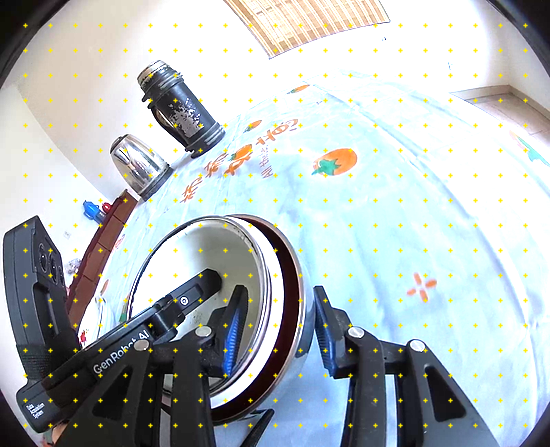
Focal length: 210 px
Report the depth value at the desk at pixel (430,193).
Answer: 14cm.
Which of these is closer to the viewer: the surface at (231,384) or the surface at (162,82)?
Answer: The surface at (231,384).
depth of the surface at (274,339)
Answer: 8cm.
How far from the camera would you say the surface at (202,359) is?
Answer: 6cm.
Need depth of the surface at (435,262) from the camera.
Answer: 11cm.
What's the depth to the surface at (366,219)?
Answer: 16cm.
